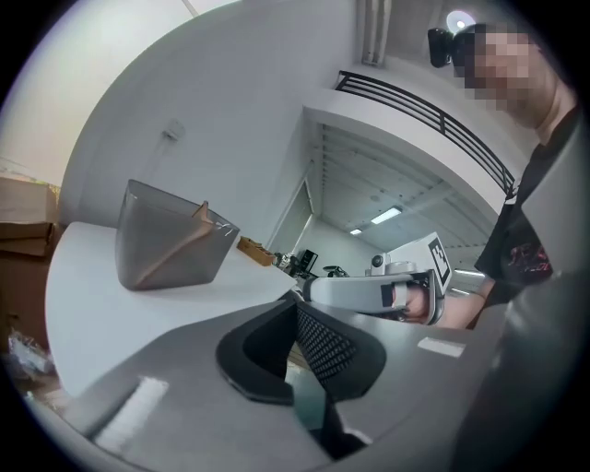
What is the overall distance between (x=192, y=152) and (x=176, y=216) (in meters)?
0.605

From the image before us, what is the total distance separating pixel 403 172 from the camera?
172.5 cm

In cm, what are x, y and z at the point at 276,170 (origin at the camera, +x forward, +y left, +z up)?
(149.9, 22.0, 72.6)

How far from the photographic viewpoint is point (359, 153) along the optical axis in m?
1.924

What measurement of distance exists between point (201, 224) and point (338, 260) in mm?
5046

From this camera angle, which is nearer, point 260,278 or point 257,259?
point 260,278

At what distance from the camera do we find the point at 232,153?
85.5cm

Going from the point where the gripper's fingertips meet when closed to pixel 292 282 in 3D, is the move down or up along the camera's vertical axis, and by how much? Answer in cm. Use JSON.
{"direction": "down", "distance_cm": 30.4}

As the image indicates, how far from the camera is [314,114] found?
130.8cm

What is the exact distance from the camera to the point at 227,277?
23.25 inches

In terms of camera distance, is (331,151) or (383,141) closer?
(383,141)

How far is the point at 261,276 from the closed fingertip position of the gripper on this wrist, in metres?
0.764

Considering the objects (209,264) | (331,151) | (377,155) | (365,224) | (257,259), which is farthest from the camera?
(365,224)

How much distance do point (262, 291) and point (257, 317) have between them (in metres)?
0.623

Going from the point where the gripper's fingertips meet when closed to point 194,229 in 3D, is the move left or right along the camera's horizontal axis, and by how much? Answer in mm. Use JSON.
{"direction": "left", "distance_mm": 268}

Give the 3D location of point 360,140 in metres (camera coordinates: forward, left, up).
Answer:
(1.680, -0.946, 1.344)

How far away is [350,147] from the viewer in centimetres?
192.5

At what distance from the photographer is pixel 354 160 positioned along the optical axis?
2.147 m

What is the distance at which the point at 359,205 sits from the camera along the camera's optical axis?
3.472 m

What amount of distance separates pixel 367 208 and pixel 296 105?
2999 millimetres

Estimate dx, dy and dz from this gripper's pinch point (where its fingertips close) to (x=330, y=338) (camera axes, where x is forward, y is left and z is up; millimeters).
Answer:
(-46, -11, -4)

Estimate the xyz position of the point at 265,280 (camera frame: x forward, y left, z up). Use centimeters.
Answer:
(77.7, 17.7, -27.6)

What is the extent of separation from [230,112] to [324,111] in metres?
1.084

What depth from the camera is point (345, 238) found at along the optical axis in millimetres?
4921

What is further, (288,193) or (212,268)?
(288,193)

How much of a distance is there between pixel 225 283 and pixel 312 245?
15.545 feet

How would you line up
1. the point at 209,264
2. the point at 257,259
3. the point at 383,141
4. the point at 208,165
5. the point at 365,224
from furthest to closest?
the point at 365,224 → the point at 383,141 → the point at 257,259 → the point at 208,165 → the point at 209,264
